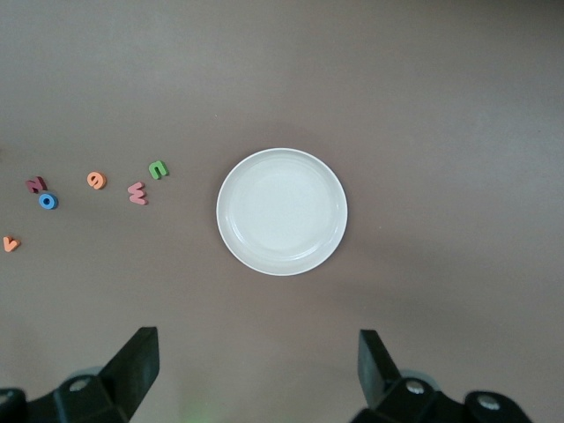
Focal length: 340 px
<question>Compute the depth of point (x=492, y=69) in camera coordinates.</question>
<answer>Looks like 48.2 centimeters.</answer>
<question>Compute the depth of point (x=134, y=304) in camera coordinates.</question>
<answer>Looks like 59.1 centimeters.</answer>
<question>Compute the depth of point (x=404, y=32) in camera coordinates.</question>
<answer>Looks like 47.6 centimeters.</answer>
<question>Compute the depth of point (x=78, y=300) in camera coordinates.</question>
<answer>Looks like 59.3 centimeters.</answer>
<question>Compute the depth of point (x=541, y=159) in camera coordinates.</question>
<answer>Looks like 50.7 centimeters.</answer>
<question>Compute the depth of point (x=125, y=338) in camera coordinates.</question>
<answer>Looks like 60.7 centimeters.</answer>
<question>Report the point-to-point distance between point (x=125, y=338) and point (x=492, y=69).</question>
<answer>It's about 73.5 centimeters.</answer>
